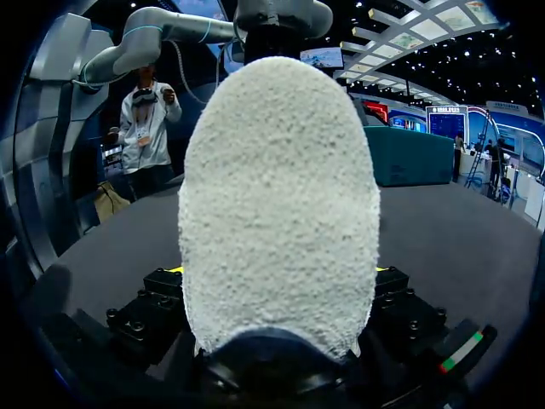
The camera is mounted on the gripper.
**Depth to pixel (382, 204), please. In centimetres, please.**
27.8 cm

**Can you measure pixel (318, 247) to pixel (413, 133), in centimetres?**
45.1 cm

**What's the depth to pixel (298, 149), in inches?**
2.0 in

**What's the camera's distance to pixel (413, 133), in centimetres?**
32.2 cm

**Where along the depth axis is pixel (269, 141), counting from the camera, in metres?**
0.051 m

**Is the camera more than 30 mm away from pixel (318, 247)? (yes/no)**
yes

